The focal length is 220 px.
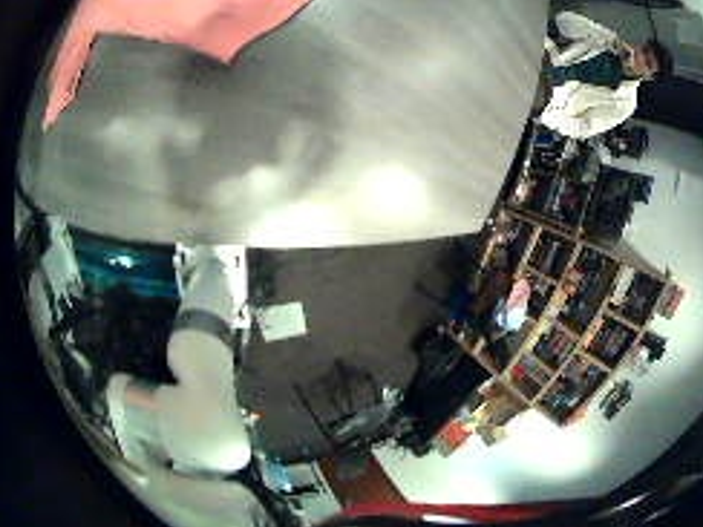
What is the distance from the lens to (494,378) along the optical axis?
176.9 centimetres

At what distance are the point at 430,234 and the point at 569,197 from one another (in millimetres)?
1756

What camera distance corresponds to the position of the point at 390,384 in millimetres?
2386

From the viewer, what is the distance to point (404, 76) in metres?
0.235

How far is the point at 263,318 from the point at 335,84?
1337mm

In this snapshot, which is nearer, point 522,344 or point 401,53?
point 401,53

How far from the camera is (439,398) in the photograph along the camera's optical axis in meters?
2.106

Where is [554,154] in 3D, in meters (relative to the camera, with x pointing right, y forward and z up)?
(1.758, 1.175, 0.878)

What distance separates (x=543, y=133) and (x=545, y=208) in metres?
0.722

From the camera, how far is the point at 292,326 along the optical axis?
1.439m

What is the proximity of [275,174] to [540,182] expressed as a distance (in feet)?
7.261

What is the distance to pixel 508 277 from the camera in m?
1.168

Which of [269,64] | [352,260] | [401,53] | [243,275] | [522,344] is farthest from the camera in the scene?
[522,344]

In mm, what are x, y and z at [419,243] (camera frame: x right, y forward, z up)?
(470, 1468, 131)

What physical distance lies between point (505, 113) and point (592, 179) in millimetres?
1846

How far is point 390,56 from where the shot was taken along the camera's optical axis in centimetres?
21.3

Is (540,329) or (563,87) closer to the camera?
(563,87)

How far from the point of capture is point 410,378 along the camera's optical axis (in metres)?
2.521

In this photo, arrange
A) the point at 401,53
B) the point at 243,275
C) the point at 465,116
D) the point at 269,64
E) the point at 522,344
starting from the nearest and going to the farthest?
the point at 269,64
the point at 401,53
the point at 465,116
the point at 243,275
the point at 522,344

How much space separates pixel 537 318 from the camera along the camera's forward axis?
150.7 cm

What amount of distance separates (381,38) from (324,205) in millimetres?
262

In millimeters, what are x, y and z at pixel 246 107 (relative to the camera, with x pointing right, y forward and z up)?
(-140, 212, 175)

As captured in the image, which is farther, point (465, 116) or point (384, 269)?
point (384, 269)
